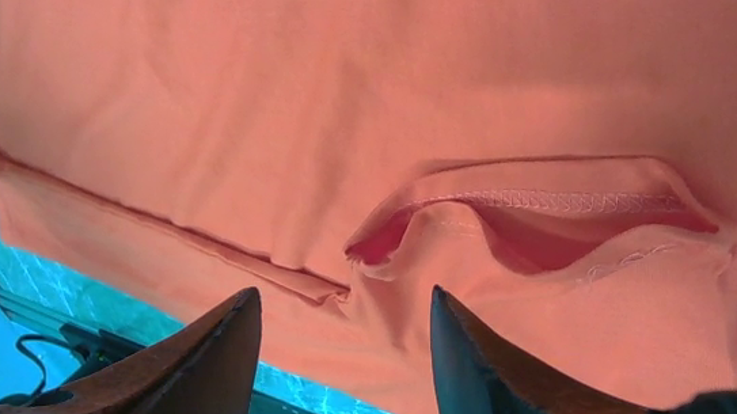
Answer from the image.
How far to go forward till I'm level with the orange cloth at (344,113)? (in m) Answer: The fingertips would draw even with the orange cloth at (344,113) after a forward move of 0.092 m.
